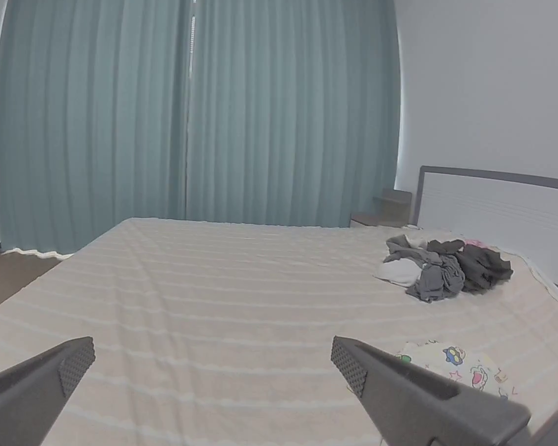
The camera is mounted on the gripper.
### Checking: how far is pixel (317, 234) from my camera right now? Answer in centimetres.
about 149.5 centimetres

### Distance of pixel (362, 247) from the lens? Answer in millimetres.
about 1289 millimetres

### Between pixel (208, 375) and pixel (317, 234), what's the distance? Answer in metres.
about 1.173 metres

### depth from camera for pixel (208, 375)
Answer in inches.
about 15.3 inches

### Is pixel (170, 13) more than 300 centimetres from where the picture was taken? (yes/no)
no

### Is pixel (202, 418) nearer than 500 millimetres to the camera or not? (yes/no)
yes

